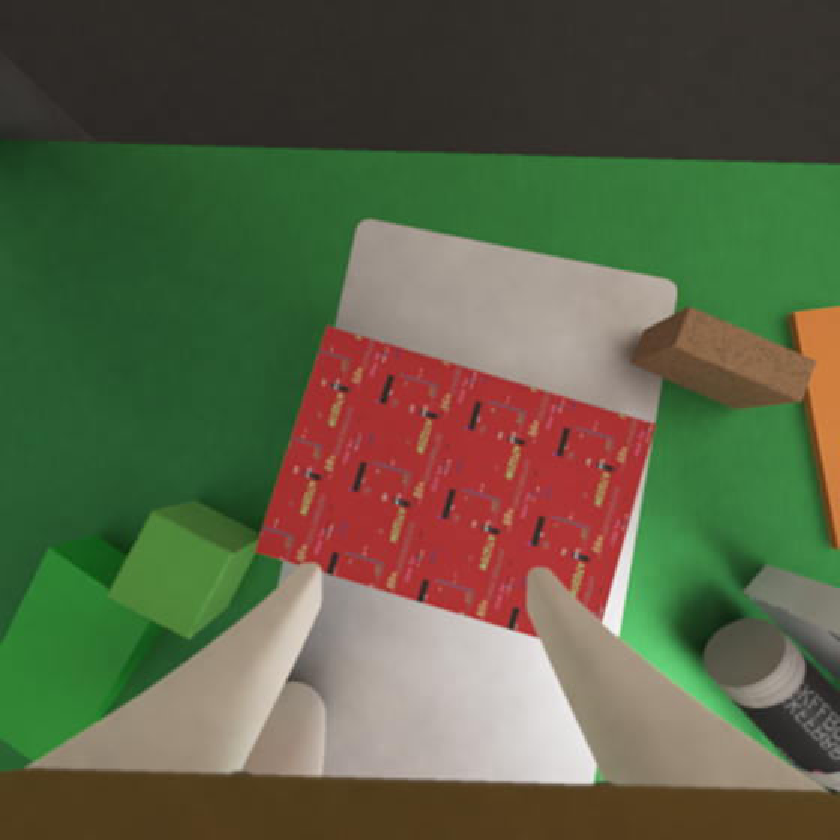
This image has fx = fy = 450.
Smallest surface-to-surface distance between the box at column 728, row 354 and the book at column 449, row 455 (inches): 1.5
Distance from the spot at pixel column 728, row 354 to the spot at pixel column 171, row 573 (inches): 12.8
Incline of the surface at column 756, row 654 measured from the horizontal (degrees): 90
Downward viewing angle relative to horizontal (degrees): 86
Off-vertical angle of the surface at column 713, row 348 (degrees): 90
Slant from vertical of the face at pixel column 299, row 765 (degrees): 5
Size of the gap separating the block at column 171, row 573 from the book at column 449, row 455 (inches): 0.2
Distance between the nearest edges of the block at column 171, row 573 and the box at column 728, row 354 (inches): 10.5
